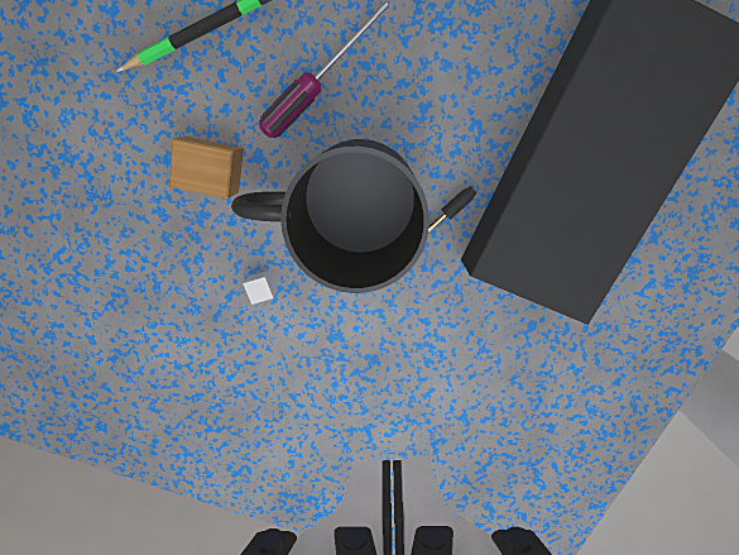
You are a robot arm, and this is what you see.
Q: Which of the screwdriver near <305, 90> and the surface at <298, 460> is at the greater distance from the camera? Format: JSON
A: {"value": "surface at <298, 460>"}
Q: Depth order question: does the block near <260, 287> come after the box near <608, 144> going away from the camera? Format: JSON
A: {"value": true}
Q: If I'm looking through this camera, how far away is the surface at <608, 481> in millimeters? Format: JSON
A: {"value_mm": 424}
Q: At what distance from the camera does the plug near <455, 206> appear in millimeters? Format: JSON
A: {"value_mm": 343}
